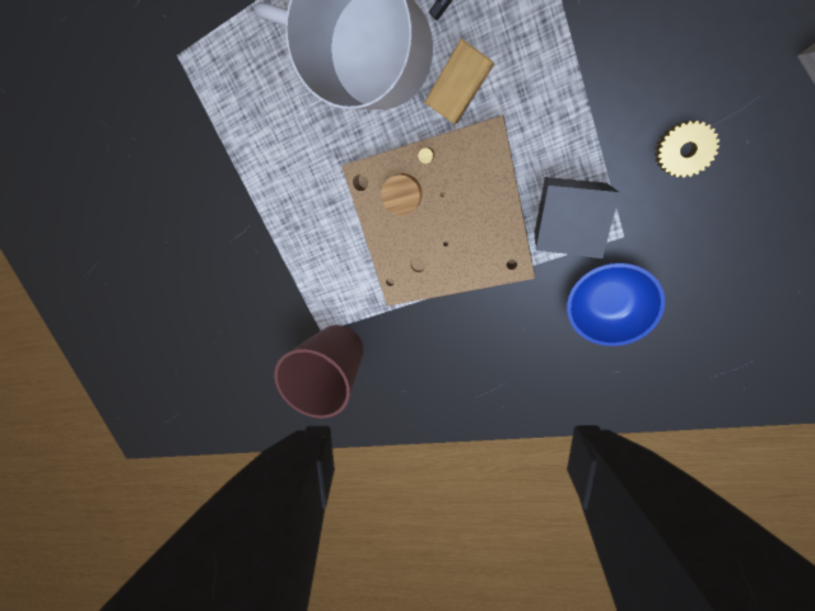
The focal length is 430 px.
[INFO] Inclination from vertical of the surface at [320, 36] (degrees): 0°
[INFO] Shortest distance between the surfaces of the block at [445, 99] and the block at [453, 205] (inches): 0.2 inches
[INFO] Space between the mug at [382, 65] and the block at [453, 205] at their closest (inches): 1.3 inches
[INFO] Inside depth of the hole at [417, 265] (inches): 0.2 inches
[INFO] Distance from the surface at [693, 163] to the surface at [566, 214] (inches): 4.1 inches
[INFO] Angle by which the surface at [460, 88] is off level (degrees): 0°
